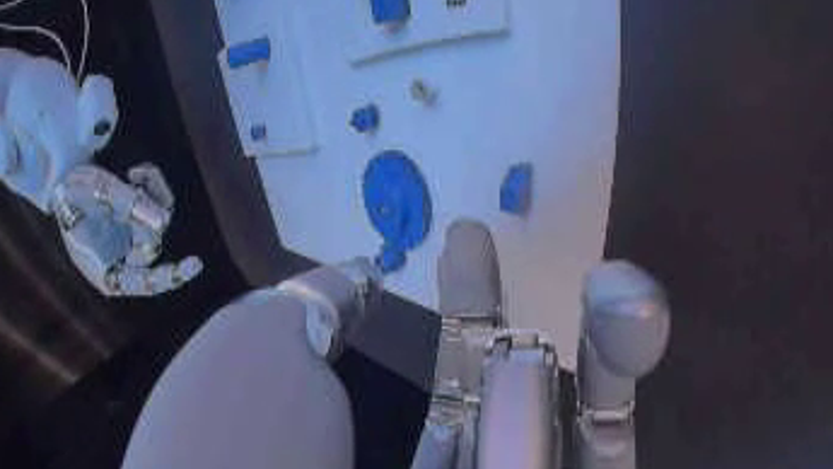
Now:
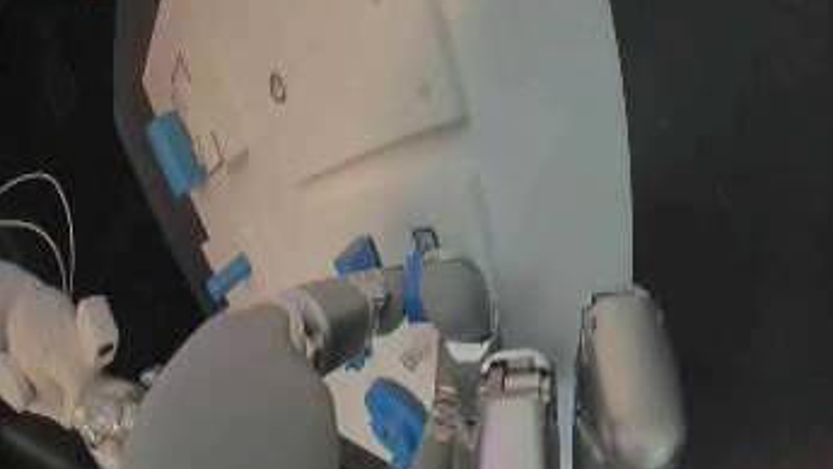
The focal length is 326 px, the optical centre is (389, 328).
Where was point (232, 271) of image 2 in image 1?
[251, 49]
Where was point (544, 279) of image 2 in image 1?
out of view
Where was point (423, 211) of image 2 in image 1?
out of view
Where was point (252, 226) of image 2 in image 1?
[280, 8]
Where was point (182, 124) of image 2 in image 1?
out of view
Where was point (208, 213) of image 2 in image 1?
[230, 15]
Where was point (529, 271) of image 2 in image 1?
out of view
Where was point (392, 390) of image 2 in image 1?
[393, 155]
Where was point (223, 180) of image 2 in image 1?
out of view
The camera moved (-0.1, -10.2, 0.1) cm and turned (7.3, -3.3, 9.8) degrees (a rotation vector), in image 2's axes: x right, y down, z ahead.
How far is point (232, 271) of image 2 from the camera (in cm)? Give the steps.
Same point in image 1: (251, 49)
Lens distortion: too large to triangulate
Depth by eye ~ 24.8 cm
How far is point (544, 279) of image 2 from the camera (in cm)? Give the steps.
Same point in image 1: out of view, so can't triangulate
Depth by eye ~ 11.6 cm
